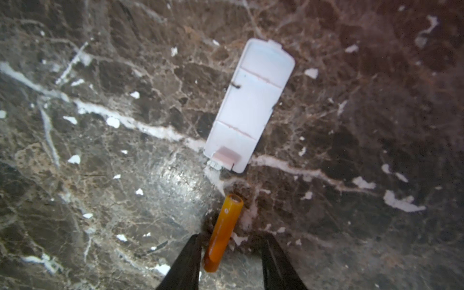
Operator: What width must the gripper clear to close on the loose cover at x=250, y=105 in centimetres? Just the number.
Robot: 2.6
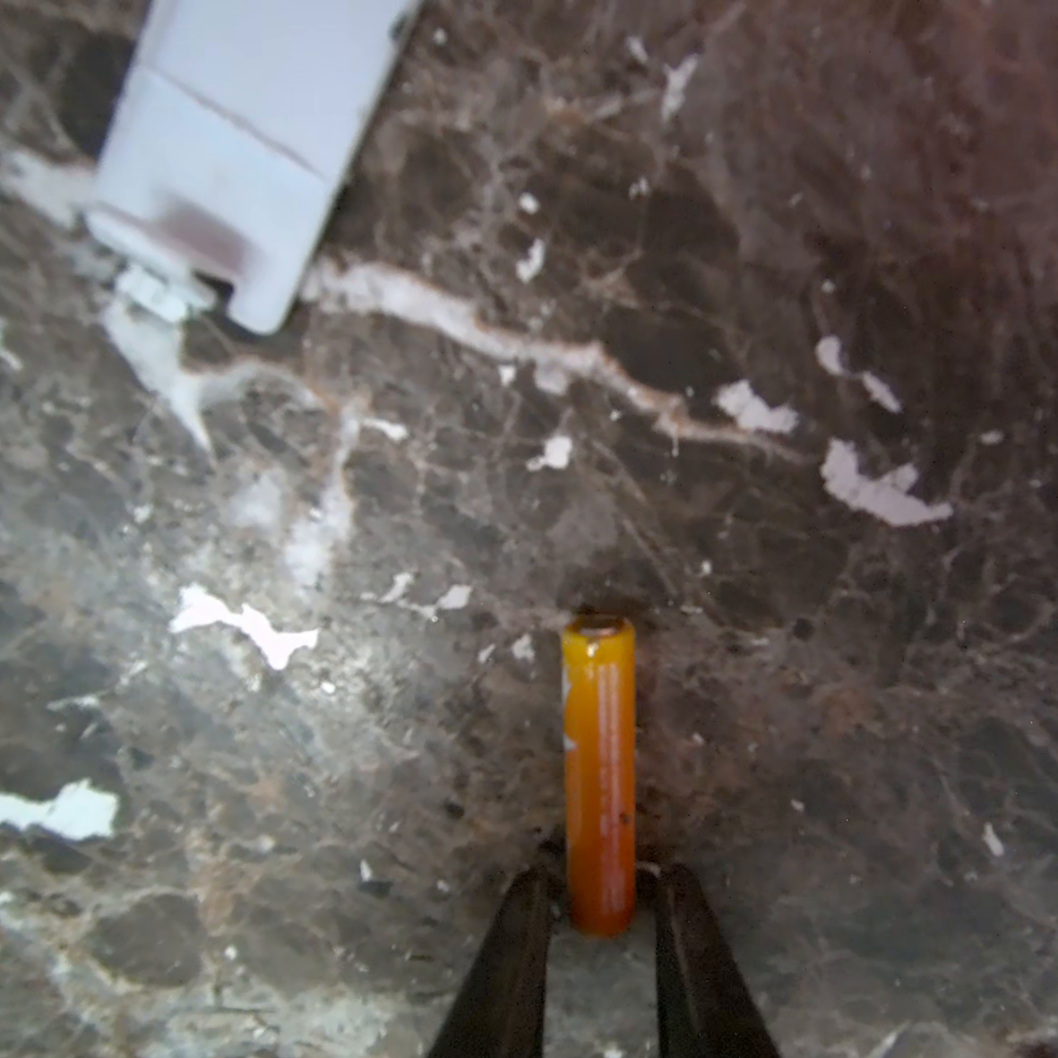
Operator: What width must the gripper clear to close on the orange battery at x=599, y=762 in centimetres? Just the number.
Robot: 1.0
